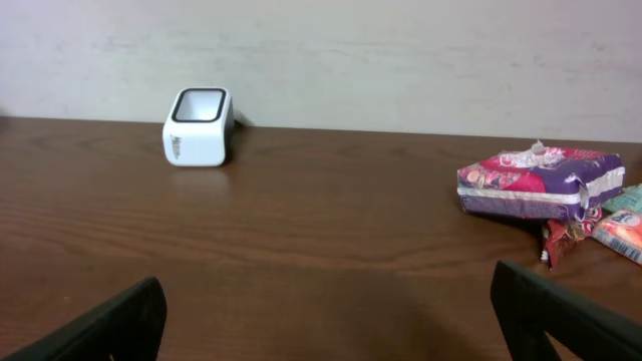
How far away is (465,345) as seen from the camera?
0.25 meters

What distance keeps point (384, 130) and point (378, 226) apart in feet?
0.81

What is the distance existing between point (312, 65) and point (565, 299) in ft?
1.67

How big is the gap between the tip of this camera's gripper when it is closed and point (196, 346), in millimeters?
204

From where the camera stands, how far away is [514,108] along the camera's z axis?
20.81 inches

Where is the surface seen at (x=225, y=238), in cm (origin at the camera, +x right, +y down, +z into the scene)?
(-10.1, 6.4, 35.3)

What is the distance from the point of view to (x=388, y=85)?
0.53 metres

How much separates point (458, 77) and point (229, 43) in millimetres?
372

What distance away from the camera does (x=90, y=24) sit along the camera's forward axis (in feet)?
1.74

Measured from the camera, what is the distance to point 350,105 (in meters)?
0.56

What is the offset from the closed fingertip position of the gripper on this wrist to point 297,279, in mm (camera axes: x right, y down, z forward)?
(-19, 60, 212)

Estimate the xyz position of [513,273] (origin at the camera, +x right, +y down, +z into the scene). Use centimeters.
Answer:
(5.1, 2.5, 8.5)

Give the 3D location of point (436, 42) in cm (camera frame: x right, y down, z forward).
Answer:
(18.0, -20.7, 49.2)

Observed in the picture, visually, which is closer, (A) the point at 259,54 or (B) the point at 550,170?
(B) the point at 550,170

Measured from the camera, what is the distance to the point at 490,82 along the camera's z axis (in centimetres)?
51.2

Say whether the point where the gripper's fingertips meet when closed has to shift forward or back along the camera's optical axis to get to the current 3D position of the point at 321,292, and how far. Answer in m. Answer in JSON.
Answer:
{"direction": "forward", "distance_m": 0.200}

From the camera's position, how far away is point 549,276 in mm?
312

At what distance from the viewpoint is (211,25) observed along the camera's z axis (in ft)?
1.68

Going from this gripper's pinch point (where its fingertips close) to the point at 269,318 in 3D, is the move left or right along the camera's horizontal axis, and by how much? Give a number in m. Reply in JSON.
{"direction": "left", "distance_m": 0.041}

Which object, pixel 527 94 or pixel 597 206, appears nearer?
pixel 597 206

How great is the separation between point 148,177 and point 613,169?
21.27 inches

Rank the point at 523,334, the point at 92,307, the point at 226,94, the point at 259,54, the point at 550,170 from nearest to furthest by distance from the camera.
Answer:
the point at 523,334 < the point at 92,307 < the point at 550,170 < the point at 226,94 < the point at 259,54

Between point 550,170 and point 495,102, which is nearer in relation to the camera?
point 550,170

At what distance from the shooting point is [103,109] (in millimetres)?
606

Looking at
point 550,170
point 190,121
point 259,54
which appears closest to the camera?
point 550,170

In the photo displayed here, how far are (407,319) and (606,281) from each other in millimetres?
204

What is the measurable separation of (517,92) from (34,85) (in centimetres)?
84.6
